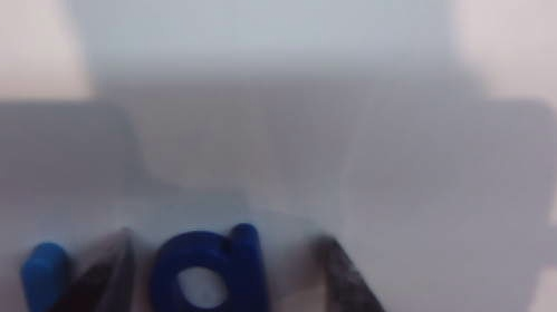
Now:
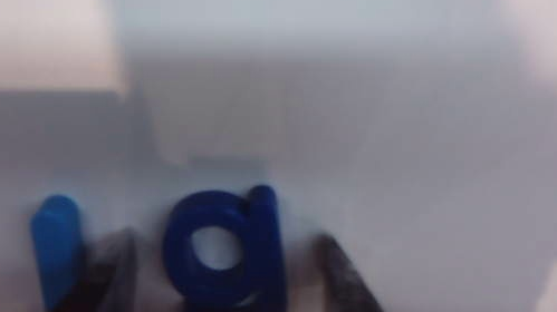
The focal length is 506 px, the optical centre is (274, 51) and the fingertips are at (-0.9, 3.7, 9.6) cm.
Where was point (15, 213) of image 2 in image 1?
[6, 262]
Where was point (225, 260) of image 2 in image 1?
[210, 298]
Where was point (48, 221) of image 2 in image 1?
[38, 267]
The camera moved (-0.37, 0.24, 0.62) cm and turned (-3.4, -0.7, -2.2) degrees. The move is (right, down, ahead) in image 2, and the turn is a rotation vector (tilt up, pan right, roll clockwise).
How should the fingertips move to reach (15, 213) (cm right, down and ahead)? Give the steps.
Match in image 1: (6, 262)
Lens distortion: small
Corrected for the turn = (6, 262) rotated by (3.4, 0.7, 2.2) degrees = (12, 216)
Disparity in x = 12 - 15 = -3 px, too small to triangulate
Estimated depth ≈ 9.7 cm
Right of the camera = (x - centre x) · depth / focal length = (15 - 274) · 9.7 / 506 = -5.0 cm
Down from the camera = (y - centre y) · depth / focal length = (213 - 51) · 9.7 / 506 = 3.1 cm
Offset = (right, down, depth) - fingertips = (-5.0, 3.1, 9.7) - (-0.9, 3.7, 9.6) = (-4.1, -0.6, 0.1) cm
Between the fingers? maybe
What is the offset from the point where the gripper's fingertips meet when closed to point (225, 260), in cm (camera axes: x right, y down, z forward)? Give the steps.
Match in image 1: (210, 298)
Lens distortion: small
Corrected for the turn = (210, 298) rotated by (3.4, 0.7, 2.2) degrees = (209, 259)
Disparity in x = 209 - 225 = -16 px
Pixels from centre = 209 - 274 = -65 px
Depth = (focal length · move right - pixels from centre · move ahead) / disparity = (506 · (-0.37) - (-65) · 0.62) / (-16) = (-187.22 - (-40.3)) / (-16) = -146.92 / (-16) = 9.2 cm
Right of the camera = (x - centre x) · depth / focal length = (225 - 274) · 9.2 / 506 = -0.9 cm
Down from the camera = (y - centre y) · depth / focal length = (260 - 51) · 9.2 / 506 = 3.8 cm
Offset = (right, down, depth) - fingertips = (-0.9, 3.8, 9.2) - (-0.9, 3.7, 9.6) = (0.0, 0.1, -0.4) cm
Between the fingers? yes
